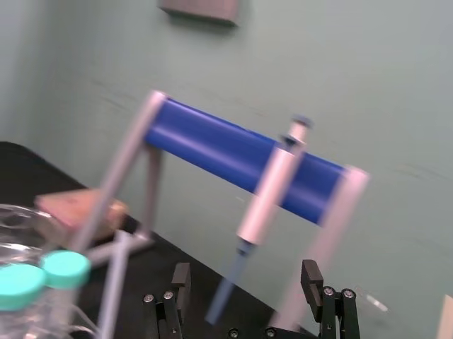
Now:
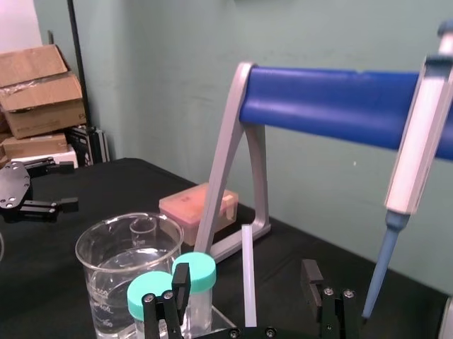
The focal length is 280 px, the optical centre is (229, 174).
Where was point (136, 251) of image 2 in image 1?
[2, 245]
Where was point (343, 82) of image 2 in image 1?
[232, 134]
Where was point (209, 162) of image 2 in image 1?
[106, 168]
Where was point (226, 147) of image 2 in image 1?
[125, 161]
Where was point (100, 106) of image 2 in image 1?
out of view
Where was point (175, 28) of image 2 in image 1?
[103, 27]
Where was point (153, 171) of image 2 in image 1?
[40, 164]
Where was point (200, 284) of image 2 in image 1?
[69, 280]
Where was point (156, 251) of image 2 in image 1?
[25, 248]
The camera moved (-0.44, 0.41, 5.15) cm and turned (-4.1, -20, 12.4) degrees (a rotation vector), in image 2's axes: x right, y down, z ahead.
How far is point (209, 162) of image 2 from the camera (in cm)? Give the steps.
Same point in image 1: (106, 168)
Lens distortion: small
Without the rotation = (106, 168) rotated by (4.1, 20, -12.4) degrees = (209, 164)
Disparity in y = 164 - 162 = 2 px, too small to triangulate
Estimated depth ≈ 106.7 cm
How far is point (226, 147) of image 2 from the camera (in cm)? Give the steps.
Same point in image 1: (125, 161)
Lens distortion: small
Without the rotation = (125, 161) rotated by (4.1, 20, -12.4) degrees = (224, 153)
Disparity in y = 153 - 147 = 6 px, too small to triangulate
Estimated depth ≈ 35.5 cm
